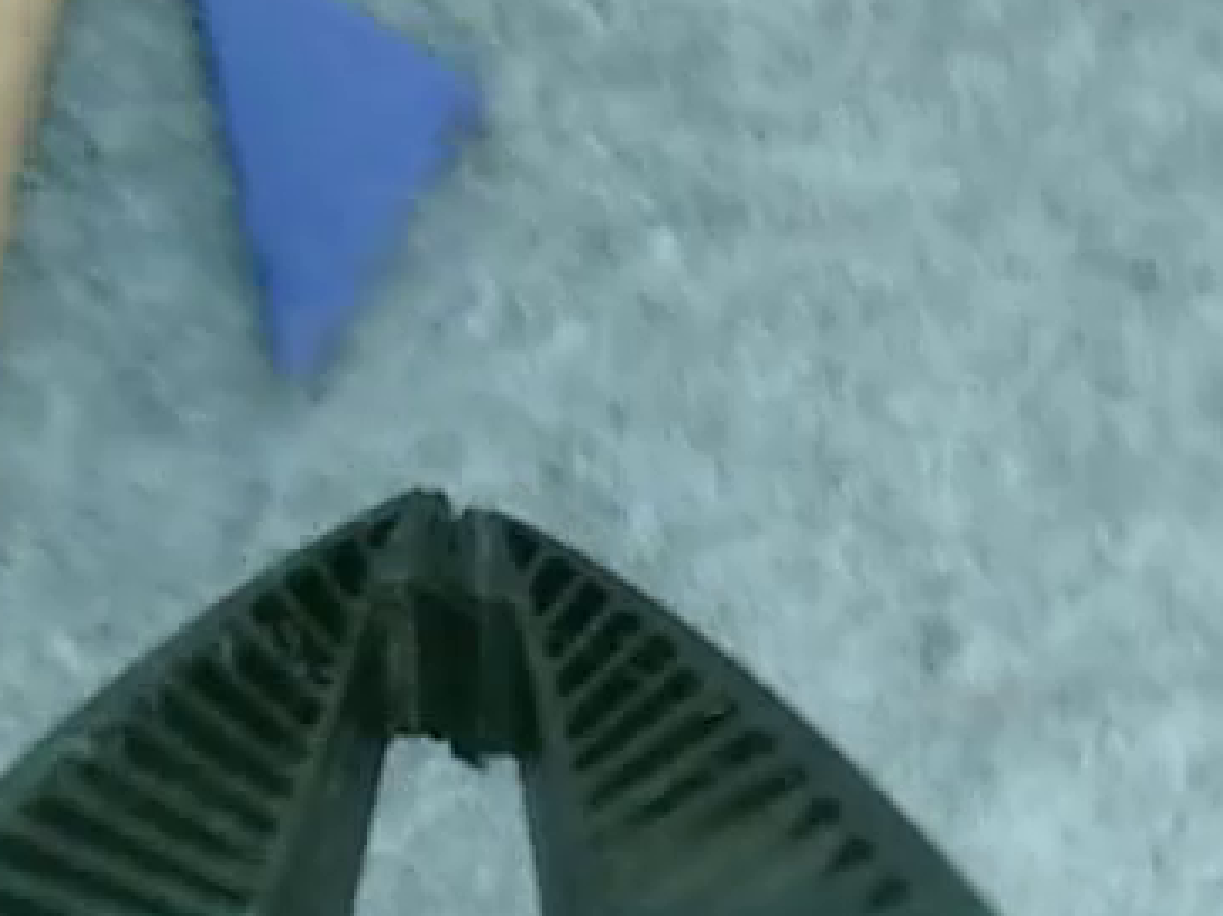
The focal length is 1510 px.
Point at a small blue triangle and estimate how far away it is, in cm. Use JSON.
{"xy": [348, 116], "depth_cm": 20.2}
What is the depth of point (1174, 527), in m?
0.202
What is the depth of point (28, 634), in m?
0.205
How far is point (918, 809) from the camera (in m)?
0.200
